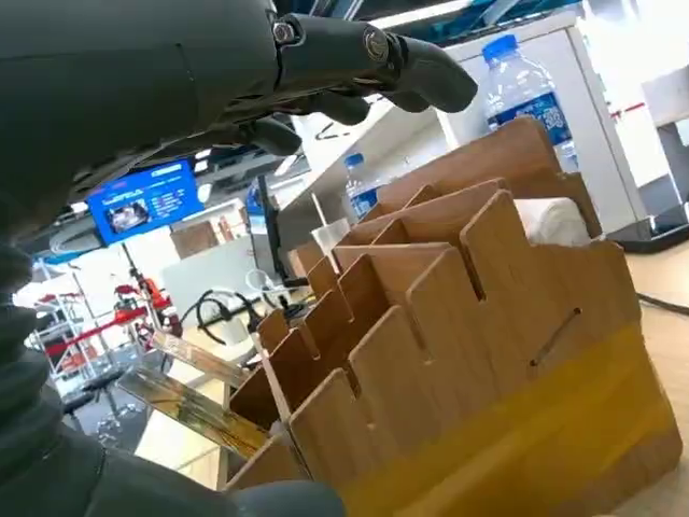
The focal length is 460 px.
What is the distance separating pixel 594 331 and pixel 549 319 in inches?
0.72

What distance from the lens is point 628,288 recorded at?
0.155 meters

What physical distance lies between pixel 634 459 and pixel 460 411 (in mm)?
71

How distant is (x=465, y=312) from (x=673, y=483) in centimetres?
9.9

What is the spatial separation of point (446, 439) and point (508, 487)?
29 mm

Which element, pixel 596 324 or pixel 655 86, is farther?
pixel 655 86

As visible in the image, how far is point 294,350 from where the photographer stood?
9.22 inches

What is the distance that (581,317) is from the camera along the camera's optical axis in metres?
0.151

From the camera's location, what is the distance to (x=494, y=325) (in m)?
0.145

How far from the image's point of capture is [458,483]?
0.475 ft

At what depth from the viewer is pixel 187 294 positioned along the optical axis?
5.383 ft

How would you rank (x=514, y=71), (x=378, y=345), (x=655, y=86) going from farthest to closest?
(x=655, y=86) > (x=514, y=71) > (x=378, y=345)

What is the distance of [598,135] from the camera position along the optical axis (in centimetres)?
49.5

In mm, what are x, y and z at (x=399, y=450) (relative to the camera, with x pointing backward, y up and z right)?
(-141, -59, 17)

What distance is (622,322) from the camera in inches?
6.09

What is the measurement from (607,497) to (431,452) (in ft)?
0.230

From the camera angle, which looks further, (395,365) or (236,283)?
(236,283)

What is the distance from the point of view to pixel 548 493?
0.152 meters

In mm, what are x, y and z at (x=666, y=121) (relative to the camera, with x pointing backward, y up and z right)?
(-2275, 698, 1637)

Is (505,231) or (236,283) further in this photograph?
(236,283)

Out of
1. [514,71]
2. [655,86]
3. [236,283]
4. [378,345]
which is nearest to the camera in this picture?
[378,345]

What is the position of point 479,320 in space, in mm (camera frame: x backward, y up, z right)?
(-144, -20, 43)
